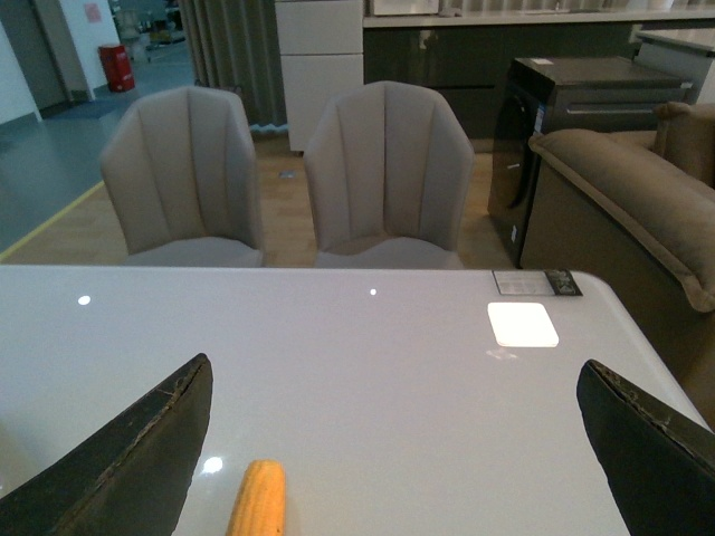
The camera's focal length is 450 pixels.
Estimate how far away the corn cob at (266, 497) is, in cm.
39.4
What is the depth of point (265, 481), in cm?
39.4
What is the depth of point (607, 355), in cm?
61.2
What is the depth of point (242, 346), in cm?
63.5
